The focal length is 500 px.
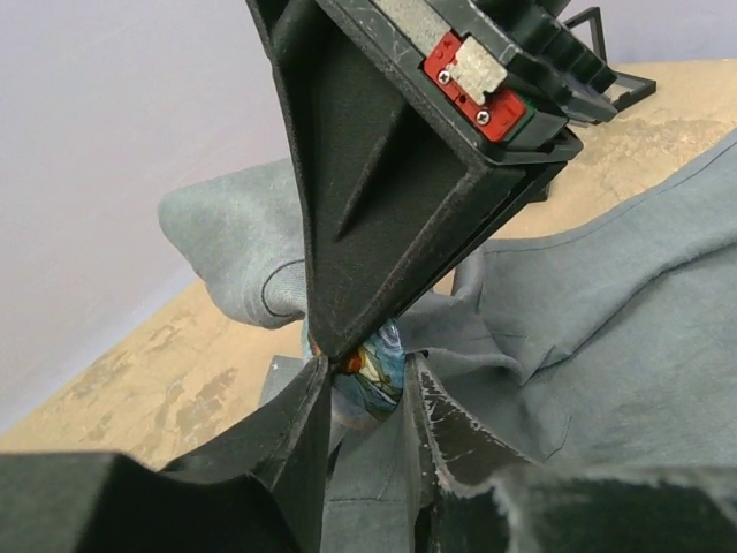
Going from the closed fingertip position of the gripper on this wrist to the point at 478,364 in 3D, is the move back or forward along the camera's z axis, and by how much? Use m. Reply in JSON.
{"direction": "forward", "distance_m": 0.105}

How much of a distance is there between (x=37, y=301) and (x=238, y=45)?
0.333m

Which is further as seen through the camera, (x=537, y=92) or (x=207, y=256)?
(x=207, y=256)

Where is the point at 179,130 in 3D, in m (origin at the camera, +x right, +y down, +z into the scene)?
(-0.199, -0.153, 0.533)

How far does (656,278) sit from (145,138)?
18.98 inches

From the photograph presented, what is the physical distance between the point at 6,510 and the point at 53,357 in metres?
0.576

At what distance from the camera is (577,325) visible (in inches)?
10.84

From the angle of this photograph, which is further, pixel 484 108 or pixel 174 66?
pixel 174 66

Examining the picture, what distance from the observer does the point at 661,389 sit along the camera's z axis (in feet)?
0.757

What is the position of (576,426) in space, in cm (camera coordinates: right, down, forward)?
(10.2, 7.4, 23.6)

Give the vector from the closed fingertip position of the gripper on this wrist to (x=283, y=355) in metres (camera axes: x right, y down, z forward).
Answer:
(-0.067, 0.036, 0.246)

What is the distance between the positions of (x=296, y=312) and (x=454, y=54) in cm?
11.6

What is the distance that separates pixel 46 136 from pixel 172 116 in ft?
0.374

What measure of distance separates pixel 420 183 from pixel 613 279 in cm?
22.9

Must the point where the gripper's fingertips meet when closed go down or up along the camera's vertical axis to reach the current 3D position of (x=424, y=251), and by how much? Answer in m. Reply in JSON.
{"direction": "up", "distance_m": 0.032}

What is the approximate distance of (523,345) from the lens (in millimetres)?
280

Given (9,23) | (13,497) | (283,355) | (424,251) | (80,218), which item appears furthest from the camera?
(80,218)

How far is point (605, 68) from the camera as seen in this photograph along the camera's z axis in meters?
0.109

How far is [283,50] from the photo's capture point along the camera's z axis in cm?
11.6

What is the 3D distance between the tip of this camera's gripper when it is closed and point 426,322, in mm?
107

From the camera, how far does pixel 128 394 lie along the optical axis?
448mm

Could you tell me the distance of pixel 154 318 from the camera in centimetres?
53.5

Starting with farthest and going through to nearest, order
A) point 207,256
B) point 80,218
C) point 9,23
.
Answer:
point 80,218
point 9,23
point 207,256

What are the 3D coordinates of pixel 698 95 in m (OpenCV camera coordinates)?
(0.292, -0.161, 0.419)

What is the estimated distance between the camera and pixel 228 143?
567 millimetres

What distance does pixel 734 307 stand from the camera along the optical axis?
24.7 cm
